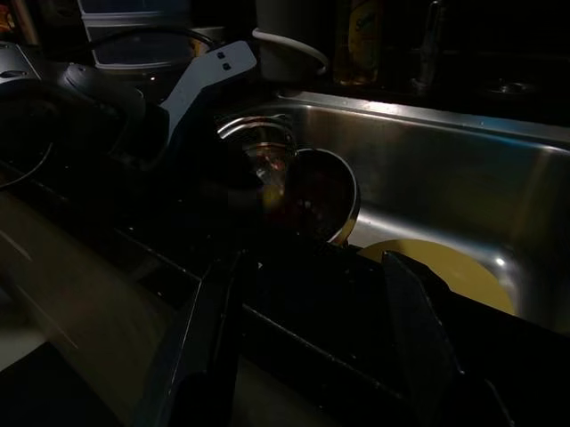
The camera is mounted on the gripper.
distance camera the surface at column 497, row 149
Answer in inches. ~17.9 in
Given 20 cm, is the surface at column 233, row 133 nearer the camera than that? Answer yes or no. no
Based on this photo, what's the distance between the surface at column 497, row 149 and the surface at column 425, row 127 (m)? ~0.095 m
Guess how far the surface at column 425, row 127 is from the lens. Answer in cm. ~50.2 cm
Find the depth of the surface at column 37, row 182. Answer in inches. ~12.3 in
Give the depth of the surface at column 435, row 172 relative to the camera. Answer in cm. ~51.5 cm
